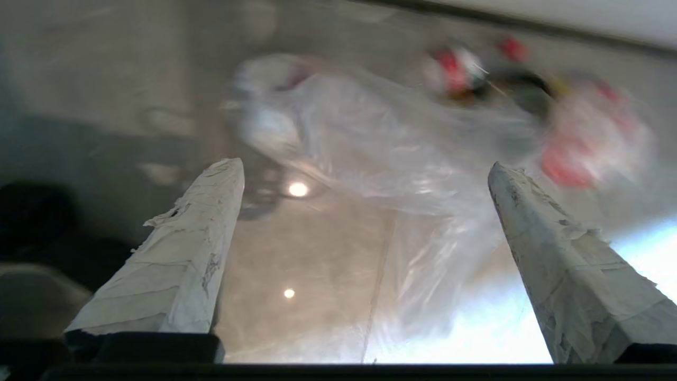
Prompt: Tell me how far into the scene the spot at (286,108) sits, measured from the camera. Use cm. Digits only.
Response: 57.6

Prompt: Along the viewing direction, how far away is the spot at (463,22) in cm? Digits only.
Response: 58.2

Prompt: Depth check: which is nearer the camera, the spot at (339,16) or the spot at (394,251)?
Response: spot at (339,16)

